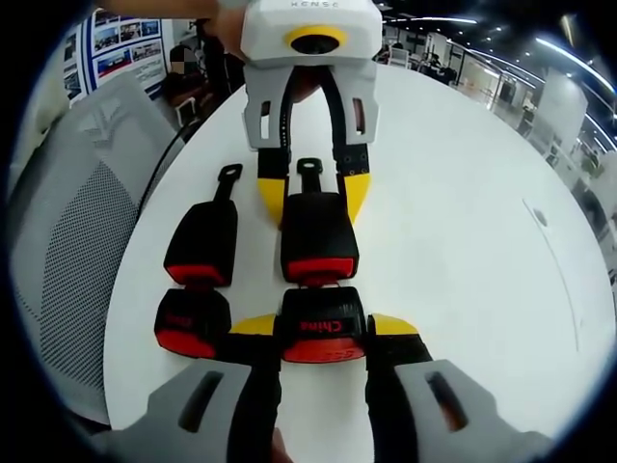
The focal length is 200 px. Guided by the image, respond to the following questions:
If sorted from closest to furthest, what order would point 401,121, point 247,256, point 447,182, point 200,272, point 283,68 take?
point 283,68
point 200,272
point 247,256
point 447,182
point 401,121

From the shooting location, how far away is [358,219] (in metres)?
0.19

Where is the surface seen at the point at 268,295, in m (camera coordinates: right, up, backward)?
(-0.034, -0.047, -0.145)

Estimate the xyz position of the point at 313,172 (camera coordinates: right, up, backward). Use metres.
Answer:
(0.000, 0.063, -0.209)

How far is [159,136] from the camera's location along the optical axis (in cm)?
23.6

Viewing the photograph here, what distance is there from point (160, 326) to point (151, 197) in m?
0.20

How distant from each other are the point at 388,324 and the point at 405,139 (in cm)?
31.6

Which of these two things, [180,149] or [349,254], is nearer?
[349,254]

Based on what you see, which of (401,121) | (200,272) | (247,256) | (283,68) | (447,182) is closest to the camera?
(283,68)

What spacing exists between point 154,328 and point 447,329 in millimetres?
215

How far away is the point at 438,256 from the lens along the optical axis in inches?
6.63

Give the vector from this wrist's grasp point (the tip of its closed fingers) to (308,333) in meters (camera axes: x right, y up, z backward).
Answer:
(-0.007, 0.006, 0.022)

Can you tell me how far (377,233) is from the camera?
18.4cm

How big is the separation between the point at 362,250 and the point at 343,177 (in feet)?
0.21

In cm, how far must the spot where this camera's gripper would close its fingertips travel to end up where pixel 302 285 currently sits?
3.1

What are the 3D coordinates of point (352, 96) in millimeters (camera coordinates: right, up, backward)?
(26, 92, -117)

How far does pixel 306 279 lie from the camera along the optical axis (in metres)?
0.14

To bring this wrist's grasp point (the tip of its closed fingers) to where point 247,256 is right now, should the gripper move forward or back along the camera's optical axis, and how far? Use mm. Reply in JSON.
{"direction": "forward", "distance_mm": 40}

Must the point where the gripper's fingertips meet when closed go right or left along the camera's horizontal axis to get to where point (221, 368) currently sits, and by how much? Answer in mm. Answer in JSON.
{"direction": "left", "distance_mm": 37}

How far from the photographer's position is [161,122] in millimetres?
235

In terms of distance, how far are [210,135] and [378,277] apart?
0.36m

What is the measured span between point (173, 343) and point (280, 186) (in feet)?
0.44

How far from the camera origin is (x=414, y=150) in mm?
284

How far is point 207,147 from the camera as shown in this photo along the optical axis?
28.7cm

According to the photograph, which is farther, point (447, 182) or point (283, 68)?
point (447, 182)

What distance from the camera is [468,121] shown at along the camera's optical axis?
40.2 cm
